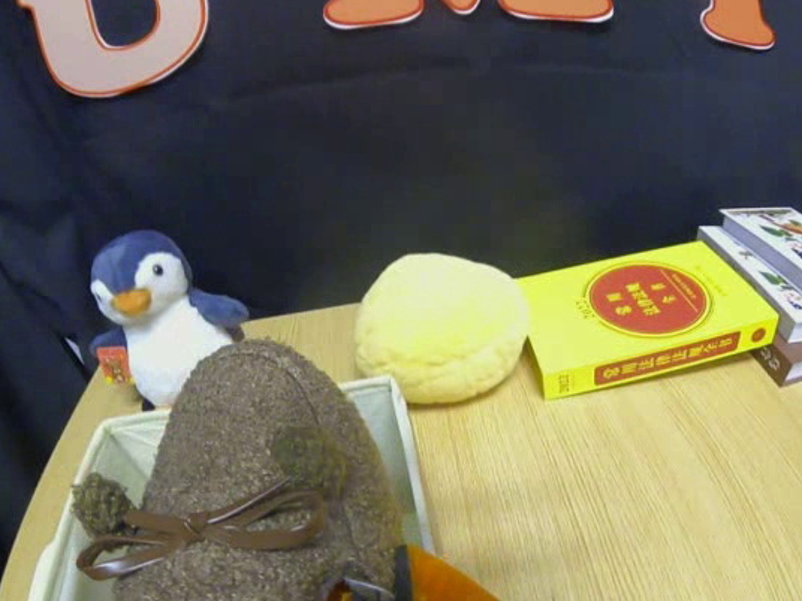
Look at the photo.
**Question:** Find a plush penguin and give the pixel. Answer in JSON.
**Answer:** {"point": [153, 317]}

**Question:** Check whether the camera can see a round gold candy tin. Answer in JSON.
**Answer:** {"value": false}

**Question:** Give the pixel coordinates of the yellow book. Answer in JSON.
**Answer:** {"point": [647, 317]}

